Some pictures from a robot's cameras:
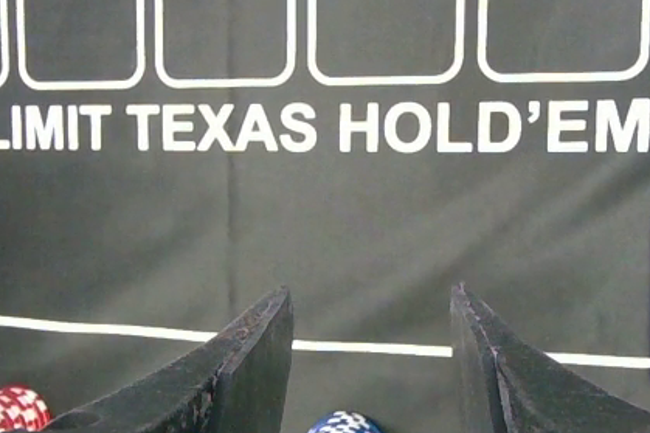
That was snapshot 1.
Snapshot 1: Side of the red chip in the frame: left.
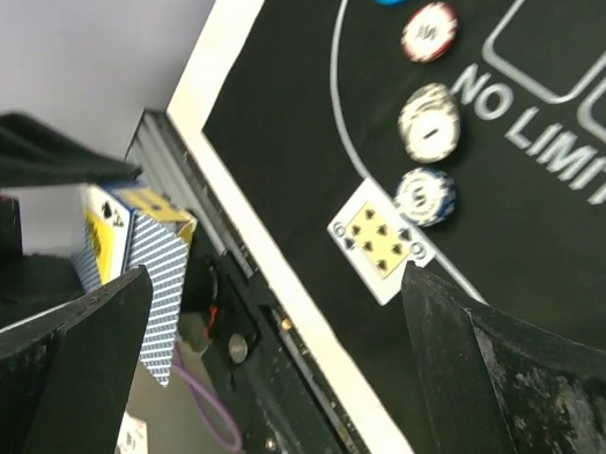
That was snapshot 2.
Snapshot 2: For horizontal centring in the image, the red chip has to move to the left.
